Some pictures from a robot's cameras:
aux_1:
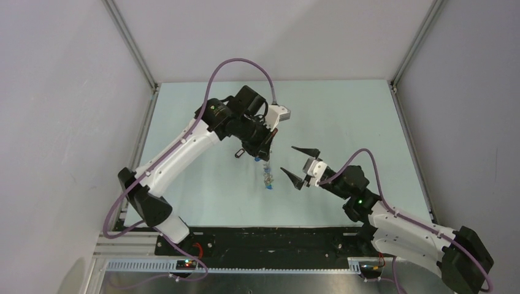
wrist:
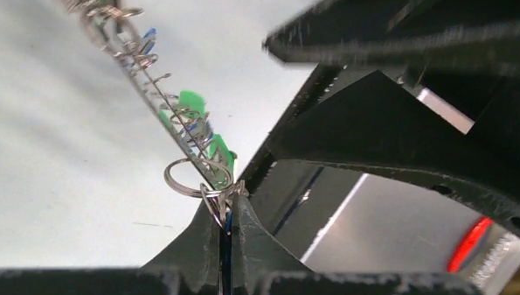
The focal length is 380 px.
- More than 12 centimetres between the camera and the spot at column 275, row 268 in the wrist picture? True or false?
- False
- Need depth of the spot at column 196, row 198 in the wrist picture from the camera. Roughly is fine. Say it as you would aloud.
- Forty centimetres
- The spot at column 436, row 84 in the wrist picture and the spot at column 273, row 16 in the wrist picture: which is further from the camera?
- The spot at column 273, row 16 in the wrist picture
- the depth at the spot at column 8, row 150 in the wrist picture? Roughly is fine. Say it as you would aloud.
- Thirty-one centimetres
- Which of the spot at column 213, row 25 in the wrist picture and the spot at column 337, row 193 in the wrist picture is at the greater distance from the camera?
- The spot at column 337, row 193 in the wrist picture
